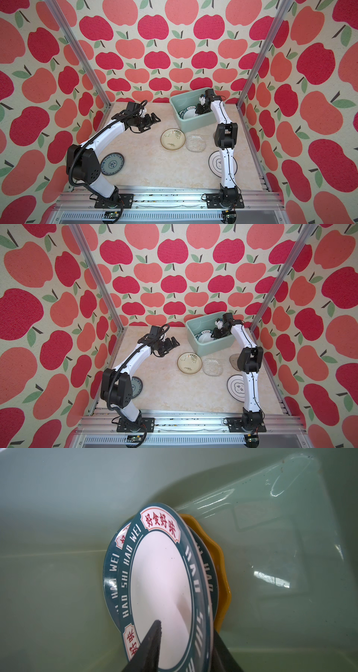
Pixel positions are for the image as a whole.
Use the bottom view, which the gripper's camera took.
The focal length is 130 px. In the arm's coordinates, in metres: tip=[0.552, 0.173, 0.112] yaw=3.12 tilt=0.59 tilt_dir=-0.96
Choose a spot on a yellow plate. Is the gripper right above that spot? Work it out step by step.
Yellow plate: at (223, 572)
Going straight down, the gripper lands at: (183, 620)
Offset right in the image ~ 0.030 m
Offset up in the image ~ 0.032 m
Image right, in the arm's axes = (cos(yaw), sin(yaw)) = (cos(3.12), sin(3.12)) = (-1.000, 0.022)
Image up, in the arm's axes = (-sin(yaw), cos(yaw)) = (-0.022, -1.000)
Move = offset right * image right + offset up * image up = 0.030 * (-1.000, 0.022) + 0.032 * (-0.022, -1.000) = (-0.031, -0.031) m
New position = tip + move = (0.552, 0.173) + (-0.031, -0.031) = (0.521, 0.142) m
Distance to move = sqrt((-0.031)**2 + (-0.031)**2) = 0.044 m
Lined up (within 0.02 m)? 0.044 >= 0.02, so no
